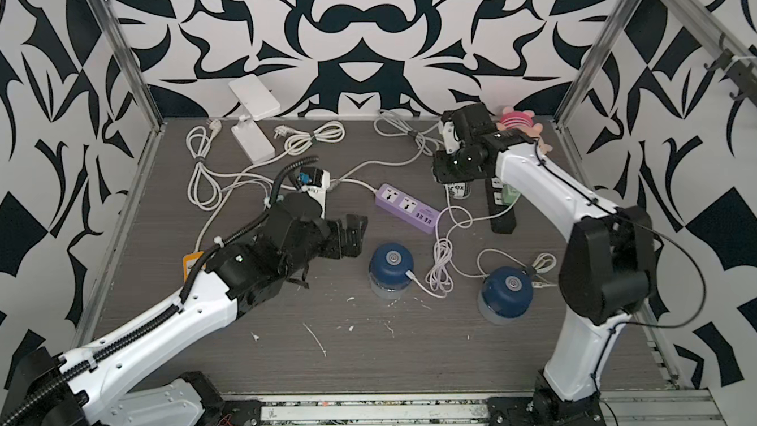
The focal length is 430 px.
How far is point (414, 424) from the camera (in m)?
0.763
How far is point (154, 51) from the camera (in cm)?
108.2
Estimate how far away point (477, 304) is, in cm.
88.1
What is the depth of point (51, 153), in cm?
83.6
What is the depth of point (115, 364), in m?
0.429
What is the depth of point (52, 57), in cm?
82.9
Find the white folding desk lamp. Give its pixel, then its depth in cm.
(257, 103), 91.3 cm
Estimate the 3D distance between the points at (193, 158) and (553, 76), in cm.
98.9
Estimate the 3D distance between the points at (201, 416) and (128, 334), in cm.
27.7
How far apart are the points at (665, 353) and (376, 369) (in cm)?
60.0
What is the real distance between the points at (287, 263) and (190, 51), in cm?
71.9
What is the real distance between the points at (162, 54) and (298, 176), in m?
0.656
